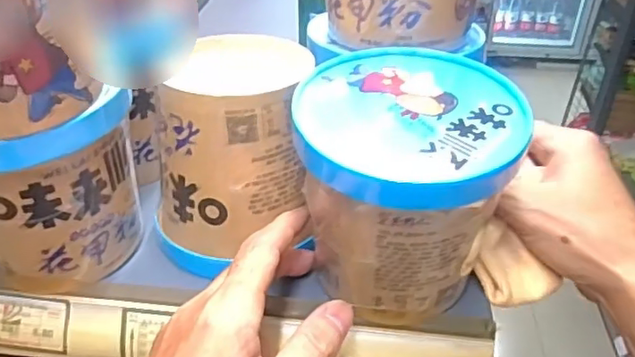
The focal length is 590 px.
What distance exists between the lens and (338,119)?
0.279 metres

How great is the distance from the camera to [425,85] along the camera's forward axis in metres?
0.309

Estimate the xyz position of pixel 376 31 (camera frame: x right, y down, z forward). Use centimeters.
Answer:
(3.4, -8.6, 34.7)

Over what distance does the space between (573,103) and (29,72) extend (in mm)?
2695

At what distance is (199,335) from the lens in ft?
0.839

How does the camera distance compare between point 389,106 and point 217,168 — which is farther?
point 217,168

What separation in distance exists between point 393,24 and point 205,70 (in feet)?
0.365

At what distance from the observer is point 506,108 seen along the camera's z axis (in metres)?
0.292

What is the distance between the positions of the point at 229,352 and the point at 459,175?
125 mm

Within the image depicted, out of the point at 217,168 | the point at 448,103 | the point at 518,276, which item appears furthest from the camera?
the point at 518,276

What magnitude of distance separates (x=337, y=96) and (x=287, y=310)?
4.99 inches

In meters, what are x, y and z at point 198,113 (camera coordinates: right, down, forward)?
(-0.063, -0.034, 0.312)

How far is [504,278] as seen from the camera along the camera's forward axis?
35.3 cm

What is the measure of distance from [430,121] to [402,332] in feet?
0.404

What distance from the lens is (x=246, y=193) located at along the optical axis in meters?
0.333

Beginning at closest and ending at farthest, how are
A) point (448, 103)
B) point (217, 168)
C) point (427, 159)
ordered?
point (427, 159)
point (448, 103)
point (217, 168)

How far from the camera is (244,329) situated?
0.845ft

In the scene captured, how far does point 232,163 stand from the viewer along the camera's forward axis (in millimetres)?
325

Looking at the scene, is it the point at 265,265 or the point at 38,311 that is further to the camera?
the point at 38,311

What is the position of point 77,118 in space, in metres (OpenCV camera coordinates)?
(-0.115, -0.029, 0.284)

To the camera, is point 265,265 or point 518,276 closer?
point 265,265

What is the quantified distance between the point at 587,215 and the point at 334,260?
0.152 metres

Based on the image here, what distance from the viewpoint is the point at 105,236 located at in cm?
34.2
